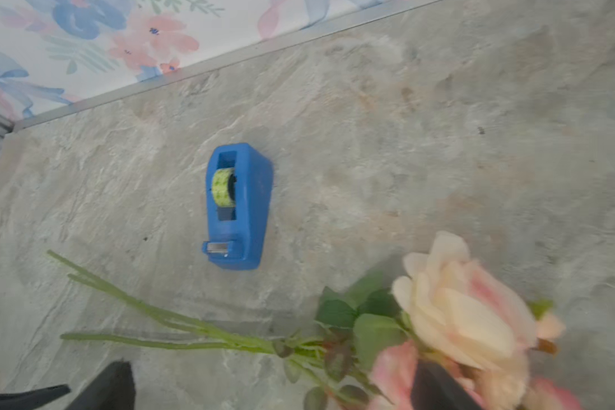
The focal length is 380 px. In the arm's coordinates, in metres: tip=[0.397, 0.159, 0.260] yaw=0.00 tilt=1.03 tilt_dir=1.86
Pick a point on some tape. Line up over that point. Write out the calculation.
Tape: at (225, 175)
Spot straight below the gripper: (394, 387)
Gap right in the image ≈ -0.148 m
Gap up in the image ≈ 0.173 m
Image right, in the arm's axes = (cos(yaw), sin(yaw)) = (cos(0.00), sin(0.00)) = (1.000, 0.000)
Image up, in the arm's axes = (-sin(yaw), cos(yaw)) = (0.000, 1.000)
Move = gap right × image right + gap up × image up = -0.148 × (1.000, 0.000) + 0.173 × (0.000, 1.000) = (-0.148, 0.173) m
New position = tip + move = (0.397, 0.159) + (-0.148, 0.173) = (0.249, 0.332) m
Distance to move = √((-0.148)² + 0.173²) = 0.228 m
Lined up to begin with (within 0.02 m)? 0.228 ≥ 0.02, so no
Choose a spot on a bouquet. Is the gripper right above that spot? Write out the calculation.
Bouquet: at (449, 317)
Spot straight below the gripper: (394, 387)
Gap right in the image ≈ 0.036 m
Gap up in the image ≈ 0.033 m
Image right, in the arm's axes = (cos(yaw), sin(yaw)) = (cos(0.00), sin(0.00)) = (1.000, 0.000)
Image up, in the arm's axes = (-sin(yaw), cos(yaw)) = (0.000, 1.000)
Move = gap right × image right + gap up × image up = 0.036 × (1.000, 0.000) + 0.033 × (0.000, 1.000) = (0.036, 0.033) m
New position = tip + move = (0.397, 0.159) + (0.036, 0.033) = (0.433, 0.192) m
Distance to move = √(0.036² + 0.033²) = 0.049 m
Lined up (within 0.02 m)? 0.049 ≥ 0.02, so no
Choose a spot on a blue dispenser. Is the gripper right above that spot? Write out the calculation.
Blue dispenser: at (236, 224)
Spot straight below the gripper: (394, 387)
Gap right in the image ≈ -0.149 m
Gap up in the image ≈ 0.135 m
Image right, in the arm's axes = (cos(yaw), sin(yaw)) = (cos(0.00), sin(0.00)) = (1.000, 0.000)
Image up, in the arm's axes = (-sin(yaw), cos(yaw)) = (0.000, 1.000)
Move = gap right × image right + gap up × image up = -0.149 × (1.000, 0.000) + 0.135 × (0.000, 1.000) = (-0.149, 0.135) m
New position = tip + move = (0.397, 0.159) + (-0.149, 0.135) = (0.248, 0.294) m
Distance to move = √((-0.149)² + 0.135²) = 0.201 m
Lined up (within 0.02 m)? 0.201 ≥ 0.02, so no
